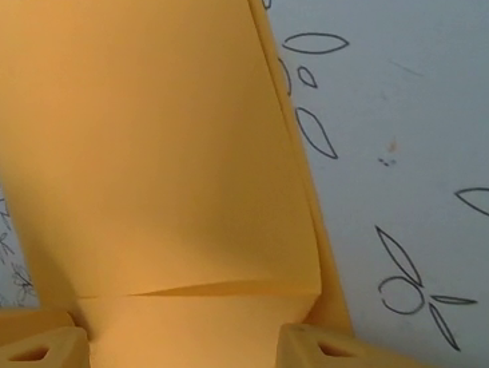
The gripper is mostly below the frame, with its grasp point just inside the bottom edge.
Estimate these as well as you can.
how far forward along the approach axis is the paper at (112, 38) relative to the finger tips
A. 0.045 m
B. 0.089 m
A.
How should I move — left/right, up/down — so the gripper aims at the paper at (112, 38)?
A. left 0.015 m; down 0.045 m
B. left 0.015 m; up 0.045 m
B.
